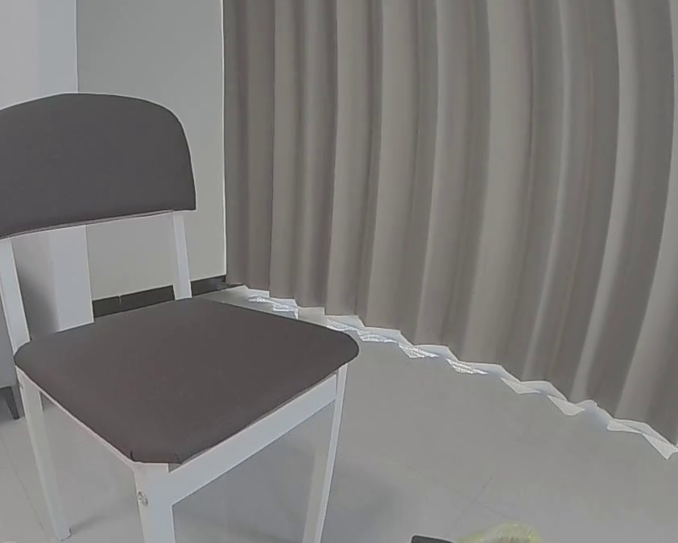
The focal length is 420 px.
Prompt: i need the depth for pixel 569,507
(A) 3 feet
(B) 6 feet
(C) 1 foot
(D) 12 feet
Response: A

Prompt: What depth does the camera see pixel 103,123 at?
(A) 3 feet
(B) 4 feet
(C) 2 feet
(D) 1 foot
Response: C

Prompt: depth from camera for pixel 547,408
(A) 3 feet
(B) 4 feet
Response: B

Prompt: What is the Euclidean distance between pixel 409,292 and pixel 569,507?
(A) 4 feet
(B) 2 feet
Response: A

Prompt: What's the distance from my viewpoint to pixel 409,292?
(A) 10 feet
(B) 6 feet
Response: B

Prompt: Find the distance between pixel 411,213 and the camera.
(A) 9 feet
(B) 4 feet
(C) 6 feet
Response: C

Prompt: please estimate depth for pixel 353,14
(A) 6 feet
(B) 3 feet
(C) 4 feet
(D) 2 feet
Response: A

